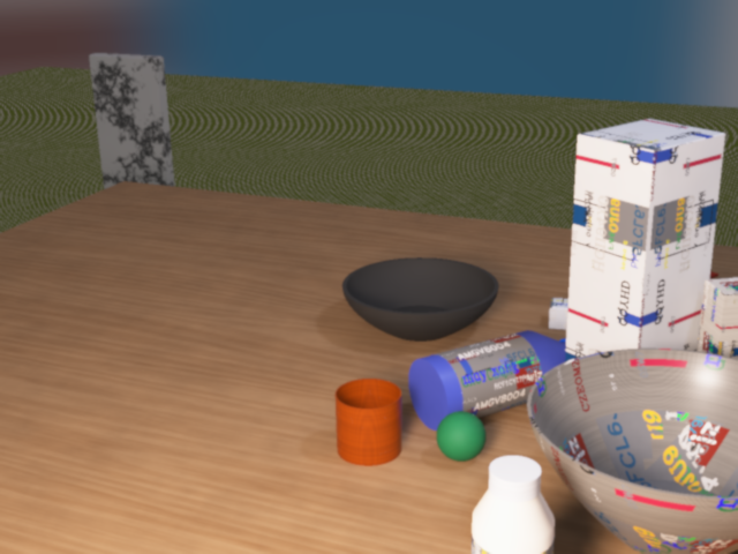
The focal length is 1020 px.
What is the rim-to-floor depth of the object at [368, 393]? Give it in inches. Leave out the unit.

1.8

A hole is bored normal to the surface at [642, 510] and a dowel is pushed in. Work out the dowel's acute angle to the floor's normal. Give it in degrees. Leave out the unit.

63

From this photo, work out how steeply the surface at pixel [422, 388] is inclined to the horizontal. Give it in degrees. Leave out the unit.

90

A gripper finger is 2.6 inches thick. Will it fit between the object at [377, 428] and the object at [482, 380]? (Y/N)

N

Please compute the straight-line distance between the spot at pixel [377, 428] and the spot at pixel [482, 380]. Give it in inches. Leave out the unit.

4.1

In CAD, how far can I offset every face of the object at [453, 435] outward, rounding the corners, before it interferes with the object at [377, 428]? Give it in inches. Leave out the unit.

1.1

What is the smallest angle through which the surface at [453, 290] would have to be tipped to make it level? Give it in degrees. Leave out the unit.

45

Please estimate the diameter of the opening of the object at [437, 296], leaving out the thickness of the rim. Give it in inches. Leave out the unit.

6.0

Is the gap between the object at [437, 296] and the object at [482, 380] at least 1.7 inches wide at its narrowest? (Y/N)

Y

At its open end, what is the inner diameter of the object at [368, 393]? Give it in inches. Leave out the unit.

2.0

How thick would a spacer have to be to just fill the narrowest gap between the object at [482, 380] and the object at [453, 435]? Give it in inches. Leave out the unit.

0.3

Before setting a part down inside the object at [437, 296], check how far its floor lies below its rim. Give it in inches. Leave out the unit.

1.6

